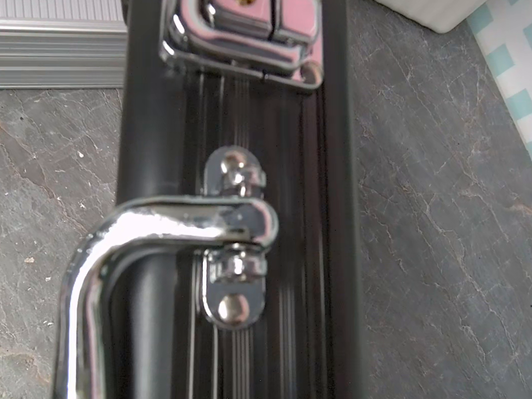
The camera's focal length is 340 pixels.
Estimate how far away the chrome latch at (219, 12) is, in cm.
8.1
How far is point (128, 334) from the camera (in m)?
0.068
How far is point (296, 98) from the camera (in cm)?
8.8
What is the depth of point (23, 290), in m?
0.255
